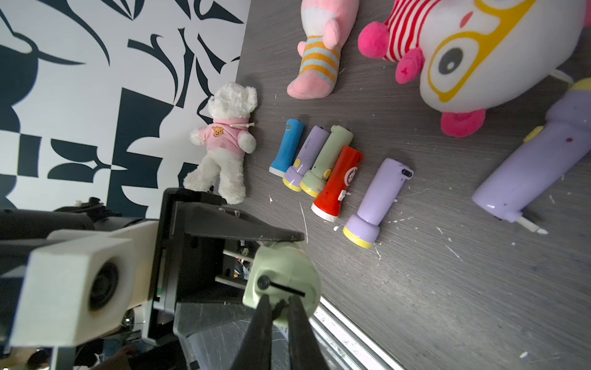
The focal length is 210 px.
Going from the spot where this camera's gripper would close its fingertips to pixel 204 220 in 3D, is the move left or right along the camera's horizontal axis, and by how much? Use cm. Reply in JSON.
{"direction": "left", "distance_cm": 5.6}

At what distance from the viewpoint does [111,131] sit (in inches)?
22.56

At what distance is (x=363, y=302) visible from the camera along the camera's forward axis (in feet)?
1.06

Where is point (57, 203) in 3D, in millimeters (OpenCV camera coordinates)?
(-597, 41, 542)

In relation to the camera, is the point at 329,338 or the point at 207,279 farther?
the point at 329,338

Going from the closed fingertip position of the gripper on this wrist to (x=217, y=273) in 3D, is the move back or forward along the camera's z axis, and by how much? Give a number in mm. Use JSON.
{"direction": "forward", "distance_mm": 80}

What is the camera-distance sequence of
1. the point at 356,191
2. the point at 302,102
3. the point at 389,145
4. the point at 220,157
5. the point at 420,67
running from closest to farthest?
the point at 420,67 → the point at 389,145 → the point at 356,191 → the point at 302,102 → the point at 220,157

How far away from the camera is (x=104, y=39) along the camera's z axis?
1.697ft

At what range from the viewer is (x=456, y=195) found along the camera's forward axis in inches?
9.89

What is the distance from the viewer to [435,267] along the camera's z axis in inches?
10.24

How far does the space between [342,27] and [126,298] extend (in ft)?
1.34

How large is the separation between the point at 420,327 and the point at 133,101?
788 mm

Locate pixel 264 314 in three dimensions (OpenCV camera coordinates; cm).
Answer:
(-0.8, 4.5, 7.9)

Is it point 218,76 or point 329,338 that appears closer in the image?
point 329,338

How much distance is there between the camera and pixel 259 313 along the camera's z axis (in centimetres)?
7.9

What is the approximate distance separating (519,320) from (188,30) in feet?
2.86

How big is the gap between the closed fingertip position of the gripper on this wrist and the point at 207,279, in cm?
9.3

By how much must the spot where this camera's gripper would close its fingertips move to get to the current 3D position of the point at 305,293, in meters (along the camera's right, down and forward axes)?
(0.009, -0.003, 0.003)

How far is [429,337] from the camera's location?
0.26 meters

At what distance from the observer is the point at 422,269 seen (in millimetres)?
269

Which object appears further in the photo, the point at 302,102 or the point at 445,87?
the point at 302,102

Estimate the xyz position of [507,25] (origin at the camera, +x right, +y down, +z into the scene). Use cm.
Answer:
(18.5, -12.4, 17.2)

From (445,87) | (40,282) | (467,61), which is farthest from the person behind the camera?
(445,87)

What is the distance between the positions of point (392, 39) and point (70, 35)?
27.16 inches

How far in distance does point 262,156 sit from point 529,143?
468 mm

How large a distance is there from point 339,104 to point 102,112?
61.3cm

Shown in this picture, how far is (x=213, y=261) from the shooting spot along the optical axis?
17.1 cm
